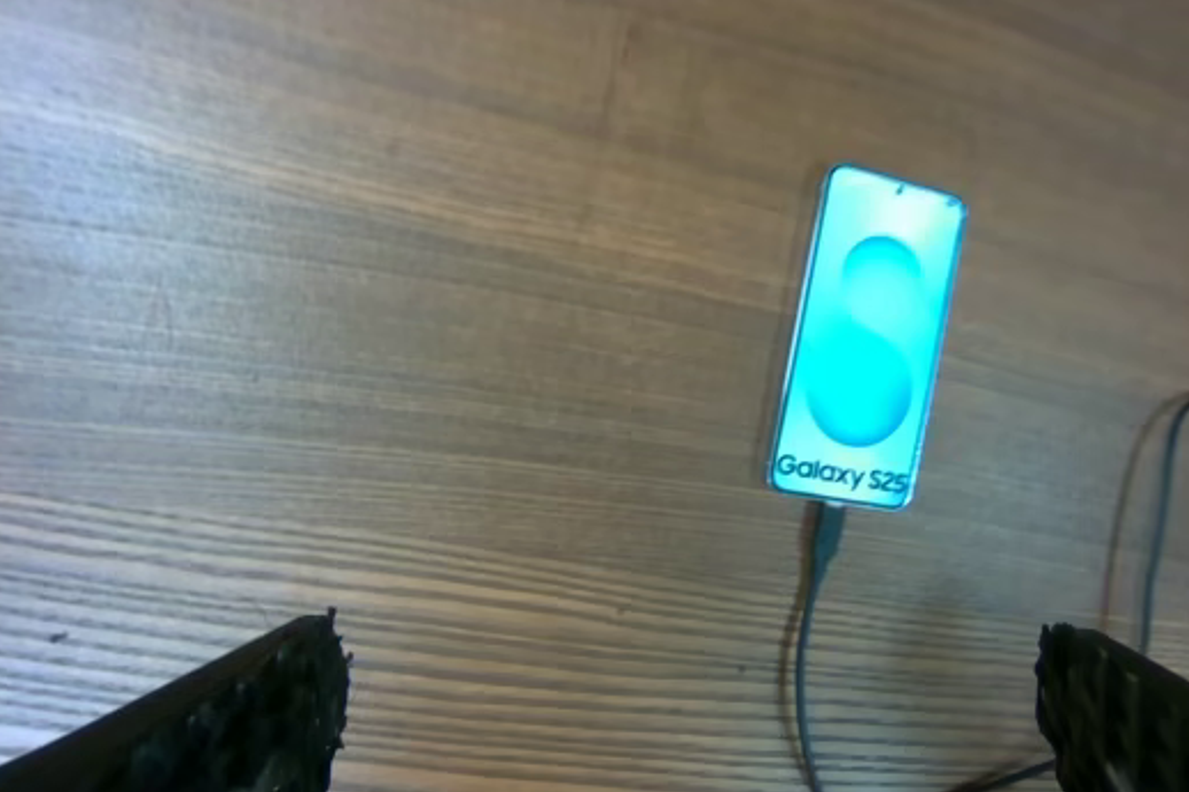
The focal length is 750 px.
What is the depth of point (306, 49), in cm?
27.3
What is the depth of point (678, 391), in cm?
31.9
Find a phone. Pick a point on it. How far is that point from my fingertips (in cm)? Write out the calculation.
Where the fingertips would meet: pixel (698, 662), depth ≈ 9.5 cm
Phone: pixel (891, 223), depth ≈ 33.2 cm
Ahead = object depth - fingertip depth = 33.2 - 9.5 = 23.7 cm
Right of the fingertips ≈ 8.4 cm
Down from the fingertips ≈ -11.2 cm
Straight-line distance = √(ahead² + right² + down²) = √(23.7² + 8.4² + (-11.2)²) = 27.5 cm
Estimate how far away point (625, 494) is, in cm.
31.6
